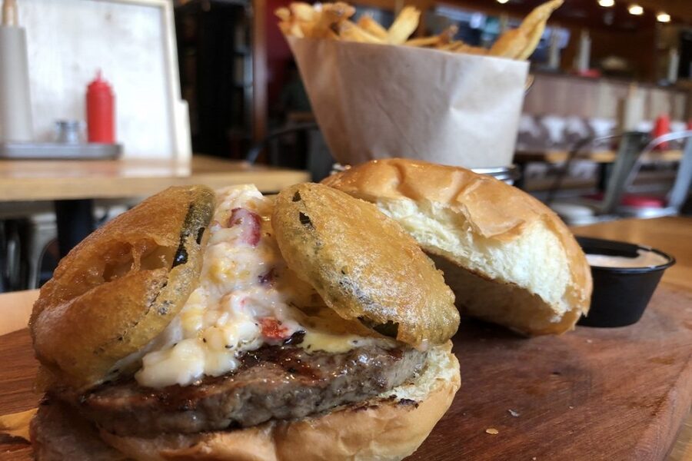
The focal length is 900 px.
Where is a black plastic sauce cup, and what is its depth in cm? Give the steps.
Position in the image: (620, 284)
Opposite edges: (610, 326), (630, 243)
Size in the image = √((630 − 610)² + (326 − 243)²) = 85 px
Real size ≈ 3.8 cm
Distance from the camera = focal length × real size / size in the image = 900 × 3.8 / 85 = 40.2 cm
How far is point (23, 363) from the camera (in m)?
0.343
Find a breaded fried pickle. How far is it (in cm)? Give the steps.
Position in the image: (121, 286)
Opposite edges: (48, 369), (208, 189)
Size in the image = √((208 − 48)² + (369 − 189)²) = 241 px
Real size ≈ 7.1 cm
Distance from the camera = focal length × real size / size in the image = 900 × 7.1 / 241 = 26.5 cm
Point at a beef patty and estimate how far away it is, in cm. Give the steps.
Position in the image: (251, 389)
Opposite edges: (54, 396), (423, 362)
Size in the image = √((423 − 54)² + (396 − 362)²) = 371 px
Real size ≈ 10.8 cm
Distance from the camera = focal length × real size / size in the image = 900 × 10.8 / 371 = 26.2 cm
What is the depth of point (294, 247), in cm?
27.3
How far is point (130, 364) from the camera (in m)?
0.266
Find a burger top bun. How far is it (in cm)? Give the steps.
Position in the image: (482, 241)
Opposite edges: (360, 165), (586, 310)
Size in the image = √((586 − 360)² + (310 − 165)²) = 269 px
Real size ≈ 10.4 cm
Distance from the camera = focal length × real size / size in the image = 900 × 10.4 / 269 = 34.8 cm
